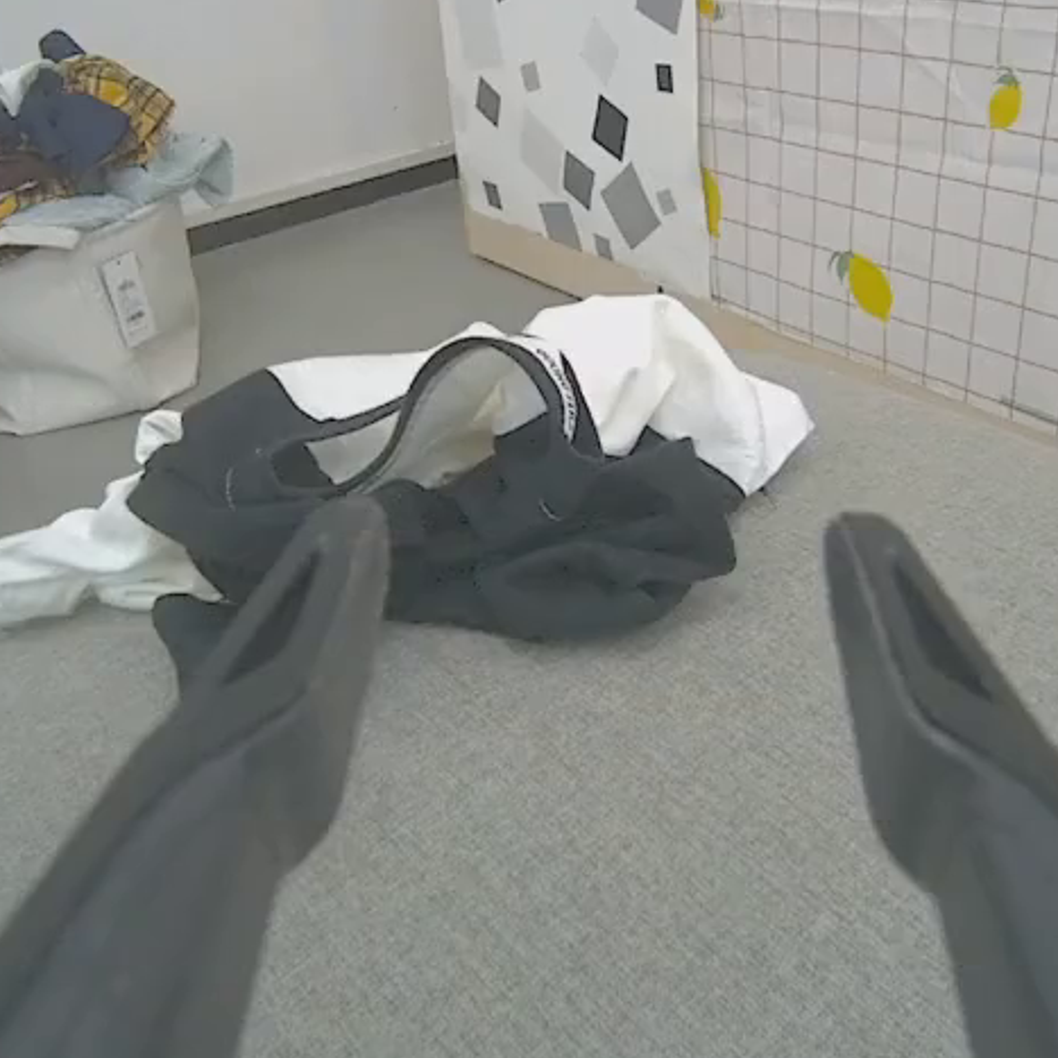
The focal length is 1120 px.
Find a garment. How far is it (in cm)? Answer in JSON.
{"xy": [558, 538], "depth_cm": 36.1}
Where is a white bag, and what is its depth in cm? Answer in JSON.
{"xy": [55, 329], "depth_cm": 135.2}
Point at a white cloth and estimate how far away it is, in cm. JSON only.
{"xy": [649, 363], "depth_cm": 42.1}
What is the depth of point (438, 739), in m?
0.336
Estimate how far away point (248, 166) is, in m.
1.929
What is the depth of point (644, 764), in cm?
31.7
